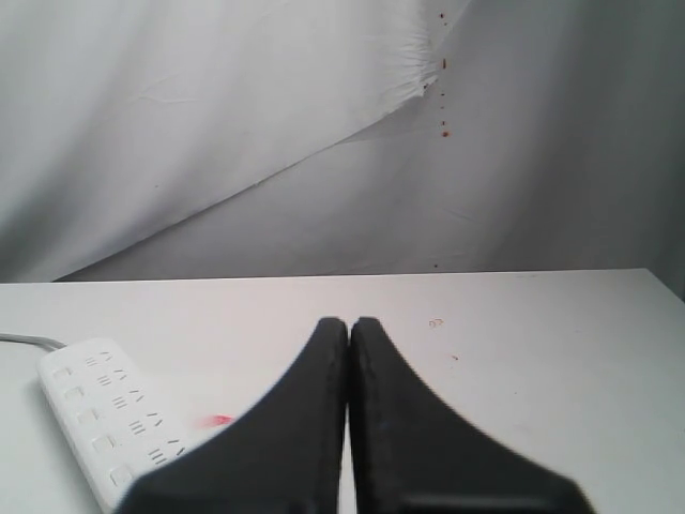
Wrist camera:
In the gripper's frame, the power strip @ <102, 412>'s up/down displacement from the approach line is 8.3 in down.
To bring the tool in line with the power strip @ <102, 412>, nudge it left.
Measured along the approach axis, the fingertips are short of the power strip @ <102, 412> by 9.9 in.
